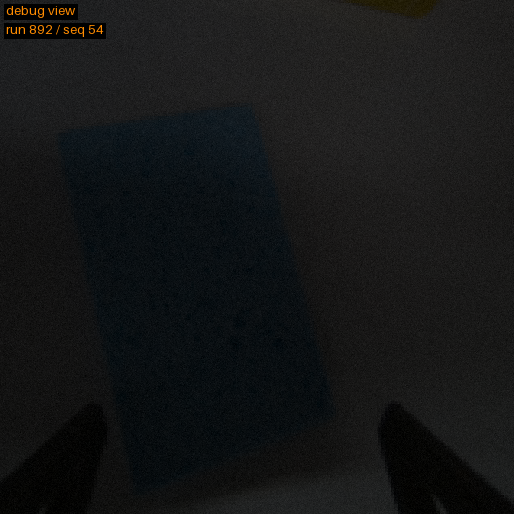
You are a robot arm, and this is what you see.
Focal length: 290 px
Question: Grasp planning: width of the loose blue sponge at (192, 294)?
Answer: Around 7.5 centimetres, I'd say.

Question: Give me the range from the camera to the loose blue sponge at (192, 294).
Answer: Somewhere near 10.6 centimetres.

